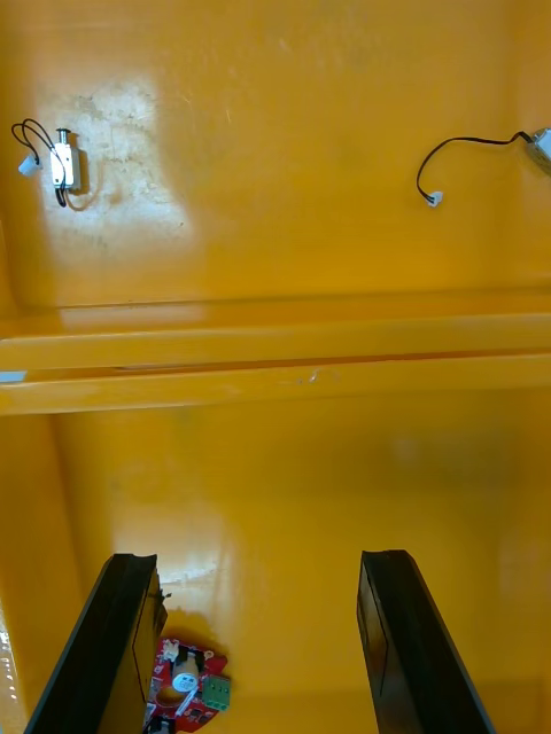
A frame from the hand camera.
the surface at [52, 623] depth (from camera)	24.9 cm
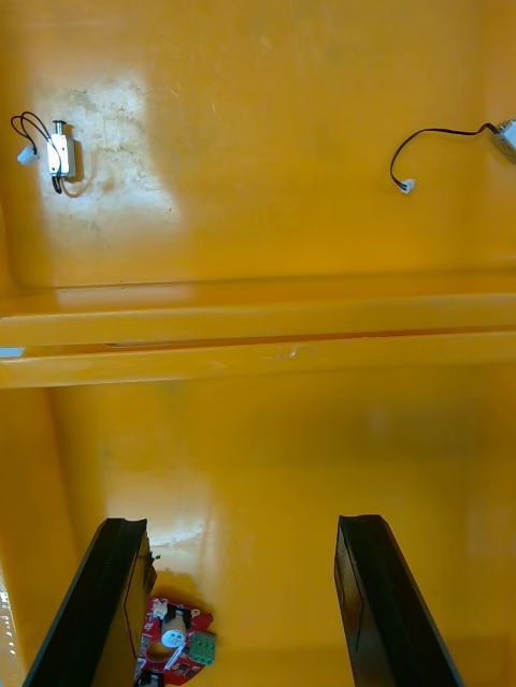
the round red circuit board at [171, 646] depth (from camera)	26.8 cm
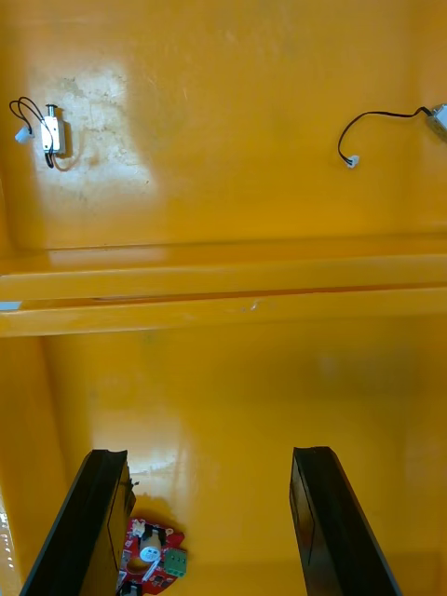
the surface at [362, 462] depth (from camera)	28.2 cm
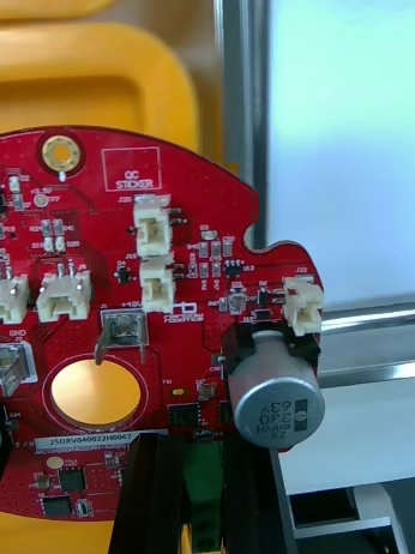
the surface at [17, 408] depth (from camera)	10.2 cm
